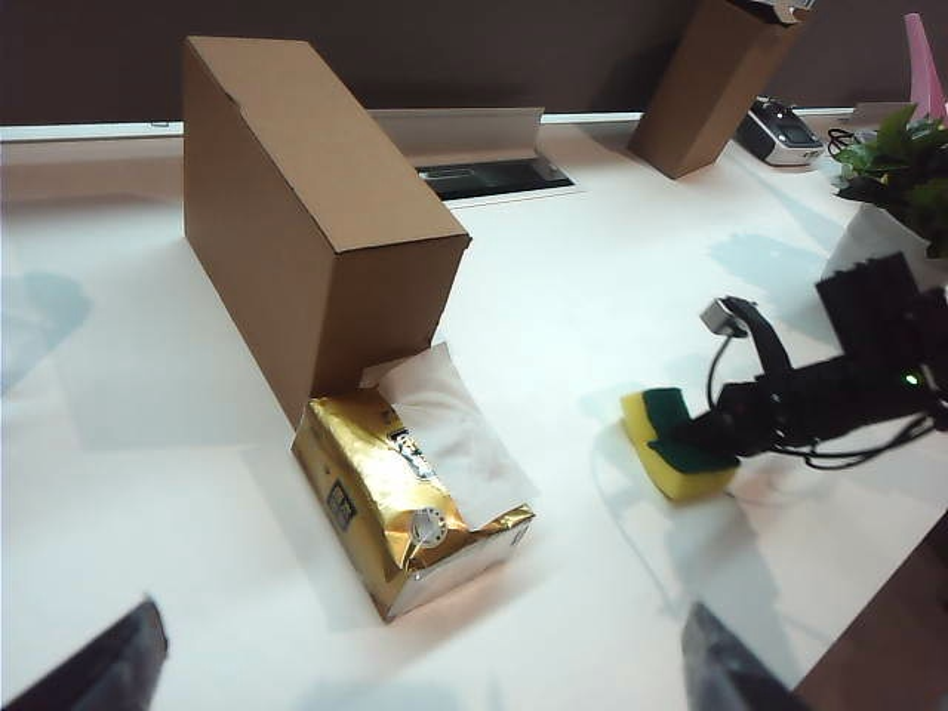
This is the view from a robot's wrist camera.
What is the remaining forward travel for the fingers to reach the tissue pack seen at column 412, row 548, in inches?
8.5in

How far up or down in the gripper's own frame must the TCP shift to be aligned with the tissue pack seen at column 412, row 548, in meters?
down: 0.200m

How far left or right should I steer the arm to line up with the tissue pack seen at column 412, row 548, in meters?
left: 0.035m

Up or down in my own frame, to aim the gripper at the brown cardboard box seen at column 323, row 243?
down

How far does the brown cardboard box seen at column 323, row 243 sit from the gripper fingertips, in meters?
0.299m

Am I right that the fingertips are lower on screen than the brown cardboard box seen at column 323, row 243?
yes

